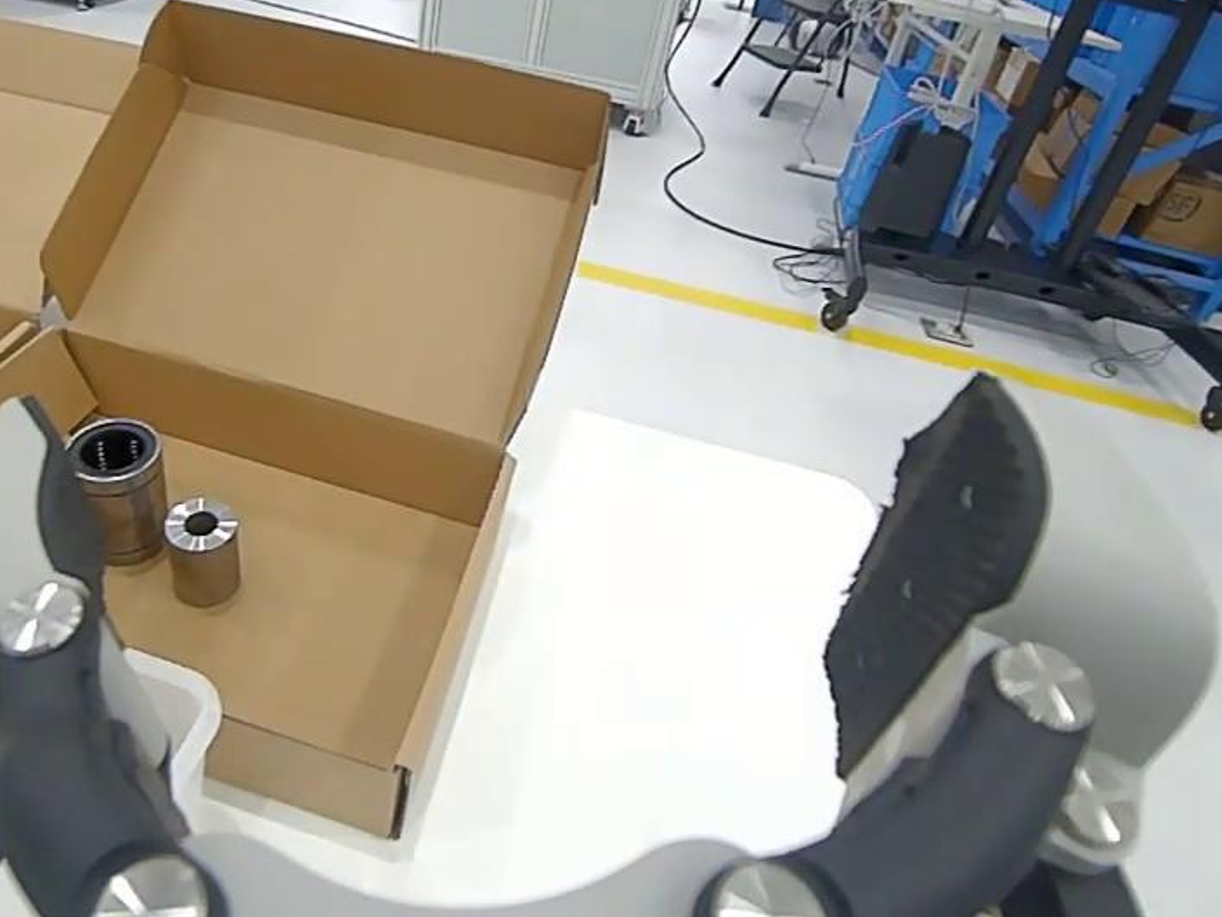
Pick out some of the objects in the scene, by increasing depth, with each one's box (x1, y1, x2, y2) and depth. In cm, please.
- metal cylindrical part: [165, 498, 241, 607]; 46.0 cm
- metal cylindrical part: [69, 418, 168, 565]; 47.9 cm

